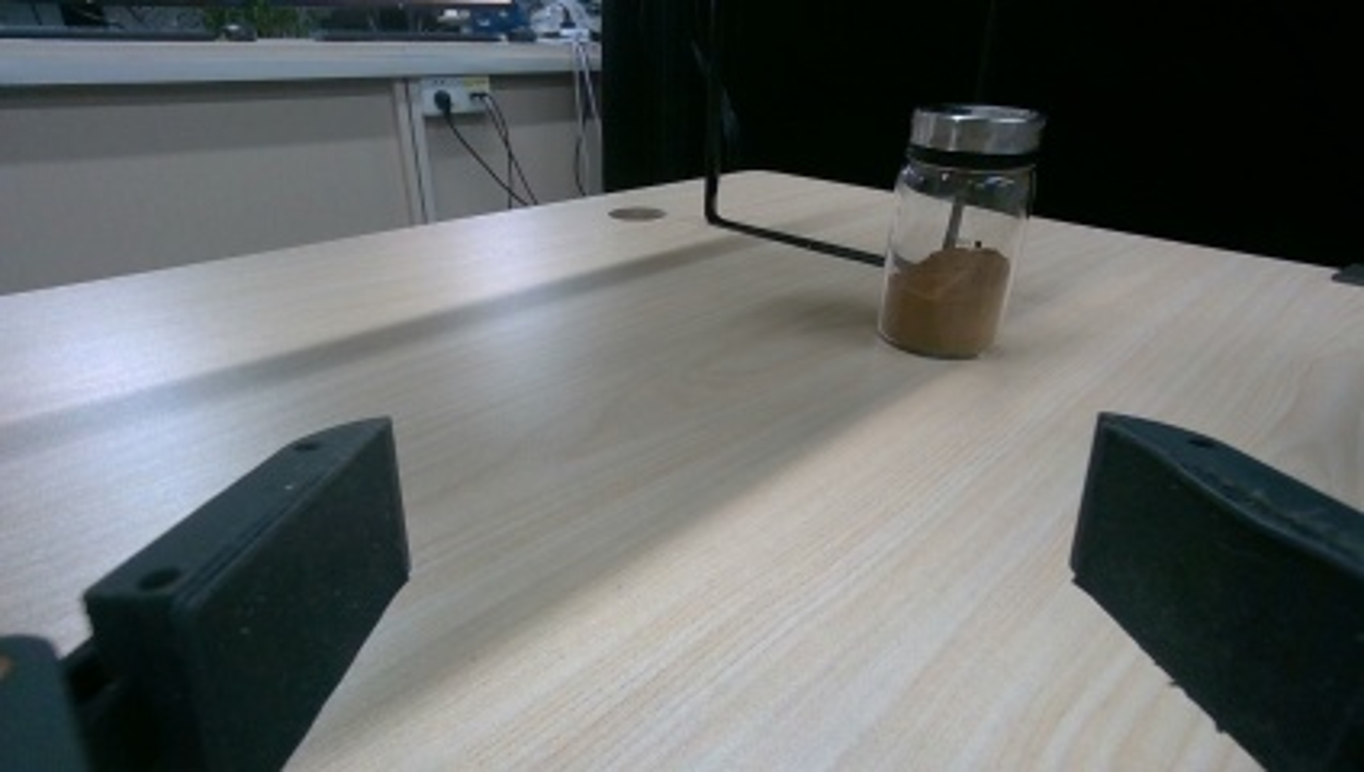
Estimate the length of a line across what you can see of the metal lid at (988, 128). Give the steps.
Actual span: about 5.2 cm
Edges: (912, 128), (1040, 128)
Span in the image = 1040 - 912 = 128 px
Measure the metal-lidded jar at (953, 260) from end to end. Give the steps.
Actual span: about 10.8 cm
Edges: (940, 354), (976, 109)
Span in the image = sqrt((976 - 940)^2 + (354 - 109)^2) = 248 px
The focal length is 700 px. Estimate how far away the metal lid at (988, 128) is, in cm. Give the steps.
Distance from the camera = focal length * actual span / span in the image = 700 * 5.2 / 128 = 28.4 cm
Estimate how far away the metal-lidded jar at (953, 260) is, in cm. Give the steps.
Distance from the camera = focal length * actual span / span in the image = 700 * 10.8 / 248 = 30.5 cm
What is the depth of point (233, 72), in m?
1.321
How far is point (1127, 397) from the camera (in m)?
0.300
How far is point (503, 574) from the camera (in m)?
0.197
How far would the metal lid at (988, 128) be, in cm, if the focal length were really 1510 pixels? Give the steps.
Distance from the camera = focal length * actual span / span in the image = 1510 * 5.2 / 128 = 61.3 cm
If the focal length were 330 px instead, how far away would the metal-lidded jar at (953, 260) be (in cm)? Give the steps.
Distance from the camera = focal length * actual span / span in the image = 330 * 10.8 / 248 = 14.4 cm
